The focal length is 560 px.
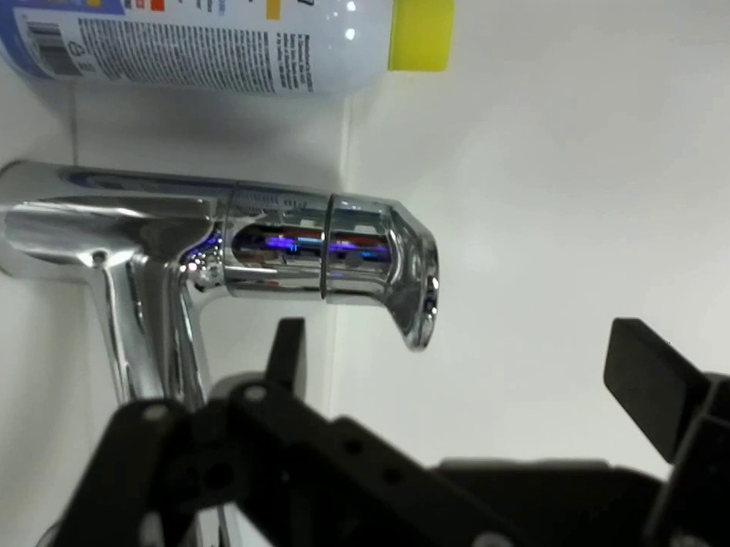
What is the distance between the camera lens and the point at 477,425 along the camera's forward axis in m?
0.369

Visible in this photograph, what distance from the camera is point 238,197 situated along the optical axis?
256mm

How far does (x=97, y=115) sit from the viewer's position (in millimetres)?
308

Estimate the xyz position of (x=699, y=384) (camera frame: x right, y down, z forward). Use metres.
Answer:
(0.074, 0.025, 0.126)

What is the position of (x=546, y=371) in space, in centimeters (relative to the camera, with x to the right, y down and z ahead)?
(11.5, 6.2, 35.7)

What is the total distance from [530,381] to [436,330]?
0.069 meters

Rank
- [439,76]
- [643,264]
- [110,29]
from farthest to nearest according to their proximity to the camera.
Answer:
[643,264]
[439,76]
[110,29]

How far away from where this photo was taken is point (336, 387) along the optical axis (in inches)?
14.23

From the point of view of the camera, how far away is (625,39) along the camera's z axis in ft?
0.993

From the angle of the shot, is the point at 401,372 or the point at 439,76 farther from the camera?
the point at 401,372

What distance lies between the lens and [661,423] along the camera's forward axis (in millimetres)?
134

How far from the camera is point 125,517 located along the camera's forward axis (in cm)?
8.1

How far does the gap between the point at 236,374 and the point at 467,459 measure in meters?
0.163

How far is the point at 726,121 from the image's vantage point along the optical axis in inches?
12.35

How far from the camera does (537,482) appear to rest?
9.3cm

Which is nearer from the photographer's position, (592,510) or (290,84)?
(592,510)

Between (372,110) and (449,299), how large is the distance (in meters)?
0.122

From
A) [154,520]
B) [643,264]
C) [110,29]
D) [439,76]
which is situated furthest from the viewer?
[643,264]

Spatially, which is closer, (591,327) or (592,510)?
(592,510)

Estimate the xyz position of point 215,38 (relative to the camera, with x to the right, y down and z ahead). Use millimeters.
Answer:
(-63, -99, 233)

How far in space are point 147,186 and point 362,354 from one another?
0.546 ft

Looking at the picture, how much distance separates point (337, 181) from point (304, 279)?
87mm

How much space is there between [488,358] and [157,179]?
0.223 m
